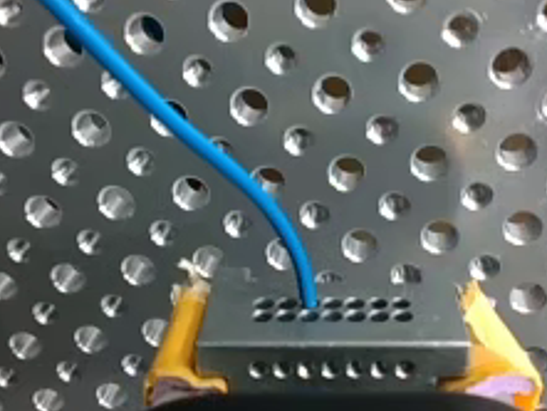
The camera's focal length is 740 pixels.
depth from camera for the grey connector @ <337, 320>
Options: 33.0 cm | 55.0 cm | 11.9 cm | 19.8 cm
11.9 cm
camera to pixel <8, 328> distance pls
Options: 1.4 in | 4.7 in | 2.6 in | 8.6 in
8.6 in
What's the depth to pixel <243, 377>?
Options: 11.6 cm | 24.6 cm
11.6 cm
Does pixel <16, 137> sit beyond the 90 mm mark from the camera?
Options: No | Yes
Yes
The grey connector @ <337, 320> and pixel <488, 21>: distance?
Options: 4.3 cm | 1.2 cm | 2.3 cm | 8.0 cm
8.0 cm
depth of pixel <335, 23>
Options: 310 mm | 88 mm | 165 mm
165 mm
